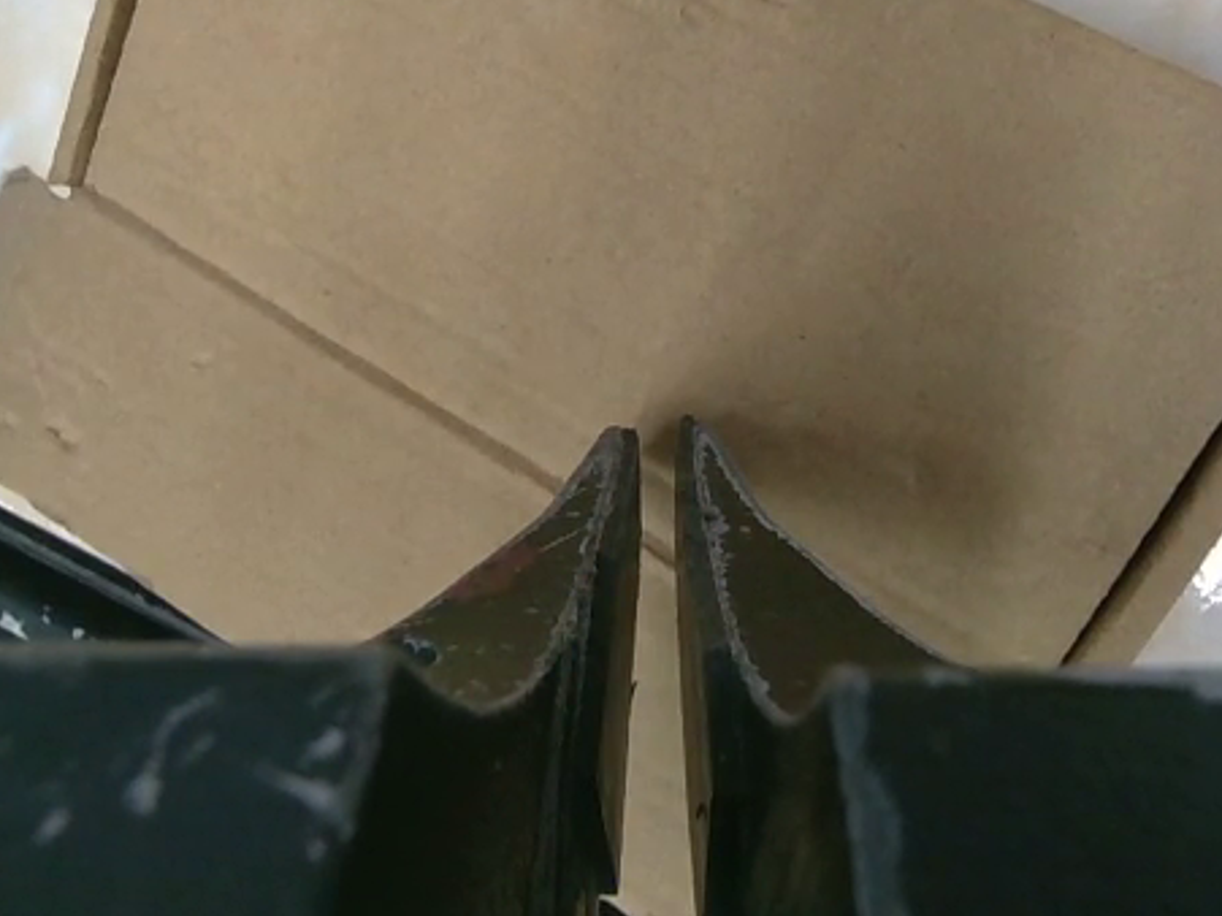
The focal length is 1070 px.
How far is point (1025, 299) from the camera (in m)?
0.133
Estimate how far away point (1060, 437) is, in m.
0.133
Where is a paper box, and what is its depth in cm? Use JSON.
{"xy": [716, 158], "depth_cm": 14.3}
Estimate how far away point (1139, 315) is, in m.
0.129
